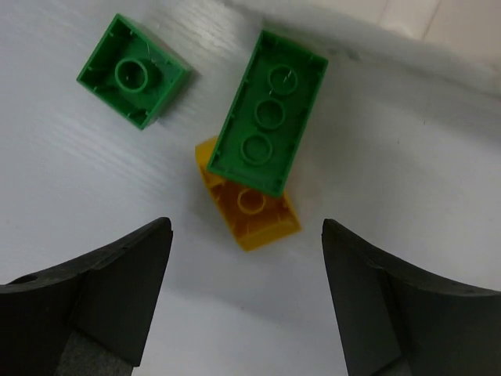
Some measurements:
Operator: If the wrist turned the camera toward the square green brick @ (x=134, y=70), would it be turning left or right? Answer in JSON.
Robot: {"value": "left"}
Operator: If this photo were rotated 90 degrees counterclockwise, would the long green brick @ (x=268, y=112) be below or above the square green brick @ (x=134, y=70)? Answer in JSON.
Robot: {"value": "above"}
